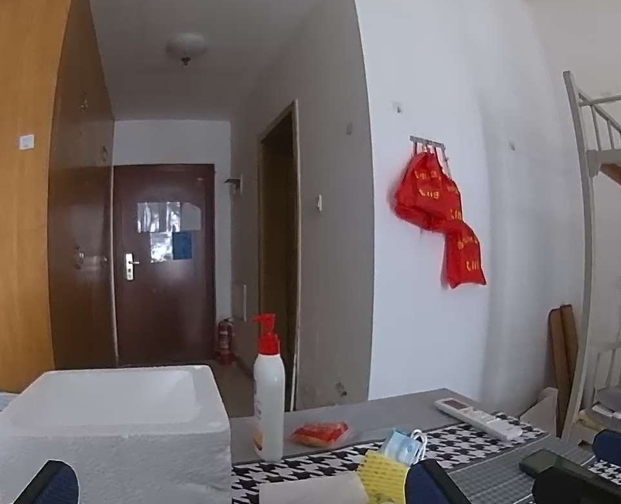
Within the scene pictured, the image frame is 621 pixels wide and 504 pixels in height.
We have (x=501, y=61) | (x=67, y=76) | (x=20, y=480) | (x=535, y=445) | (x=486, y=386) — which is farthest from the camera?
(x=501, y=61)

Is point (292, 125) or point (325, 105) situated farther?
point (292, 125)

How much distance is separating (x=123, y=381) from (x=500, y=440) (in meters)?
0.571

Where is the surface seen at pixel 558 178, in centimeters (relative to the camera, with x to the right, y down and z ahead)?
(163.4, -57.7, 222.3)

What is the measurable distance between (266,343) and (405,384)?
135.3 centimetres

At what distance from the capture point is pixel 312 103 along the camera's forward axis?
2.172m

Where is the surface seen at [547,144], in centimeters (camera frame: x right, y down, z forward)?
(154.9, -78.8, 219.6)

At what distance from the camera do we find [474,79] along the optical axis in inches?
76.19

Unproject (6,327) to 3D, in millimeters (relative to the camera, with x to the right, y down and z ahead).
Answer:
(-1120, 224, 1136)

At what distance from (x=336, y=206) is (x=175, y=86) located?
210.6 centimetres

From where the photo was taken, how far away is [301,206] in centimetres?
233.6

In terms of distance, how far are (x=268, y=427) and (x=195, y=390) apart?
0.206 m

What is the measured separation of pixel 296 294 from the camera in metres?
2.414

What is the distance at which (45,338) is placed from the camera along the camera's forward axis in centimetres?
120.0

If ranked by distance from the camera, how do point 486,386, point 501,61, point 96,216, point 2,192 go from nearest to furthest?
point 2,192 < point 486,386 < point 501,61 < point 96,216

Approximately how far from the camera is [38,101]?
121.3cm

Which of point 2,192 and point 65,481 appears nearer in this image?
point 65,481

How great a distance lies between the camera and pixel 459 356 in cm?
181.2

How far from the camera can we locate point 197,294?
3.874 metres

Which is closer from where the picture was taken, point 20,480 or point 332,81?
point 20,480

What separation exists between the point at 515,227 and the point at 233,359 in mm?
2873

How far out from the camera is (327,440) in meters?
0.520

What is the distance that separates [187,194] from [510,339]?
319.1 centimetres
